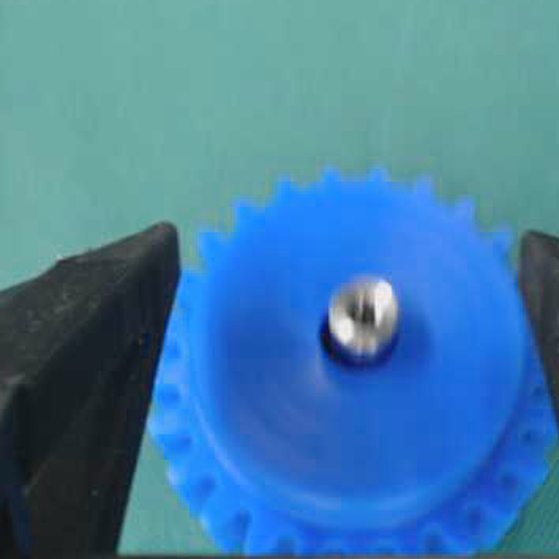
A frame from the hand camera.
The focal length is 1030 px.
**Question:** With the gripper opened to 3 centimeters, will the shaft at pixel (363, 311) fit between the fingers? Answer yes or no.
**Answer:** yes

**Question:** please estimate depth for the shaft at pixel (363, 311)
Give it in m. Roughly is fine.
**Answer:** 0.17 meters

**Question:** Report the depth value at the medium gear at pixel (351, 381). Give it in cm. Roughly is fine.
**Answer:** 17 centimeters

